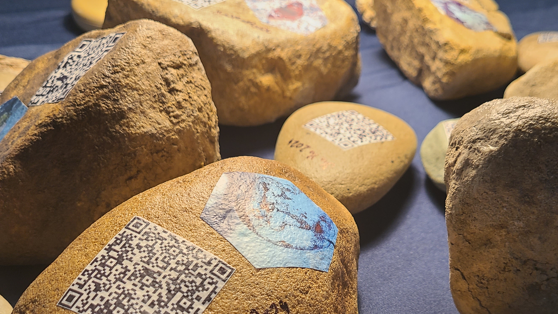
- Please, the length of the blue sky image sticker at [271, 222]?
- 0.056 metres
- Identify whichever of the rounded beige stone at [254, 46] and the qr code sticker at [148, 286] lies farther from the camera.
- the rounded beige stone
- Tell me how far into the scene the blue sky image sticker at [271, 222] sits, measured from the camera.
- 0.282 metres
